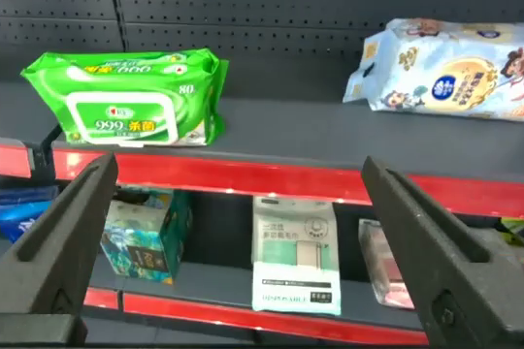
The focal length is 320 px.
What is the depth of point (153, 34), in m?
0.59
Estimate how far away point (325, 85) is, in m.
0.50
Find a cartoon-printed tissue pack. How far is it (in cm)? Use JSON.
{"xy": [451, 67], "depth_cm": 37.8}
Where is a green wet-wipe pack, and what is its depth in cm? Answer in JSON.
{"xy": [126, 97], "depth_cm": 33.0}
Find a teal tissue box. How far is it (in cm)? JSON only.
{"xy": [141, 237], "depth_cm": 57.6}
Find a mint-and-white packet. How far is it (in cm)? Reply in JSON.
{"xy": [297, 254], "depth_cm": 63.9}
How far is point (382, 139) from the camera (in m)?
0.39
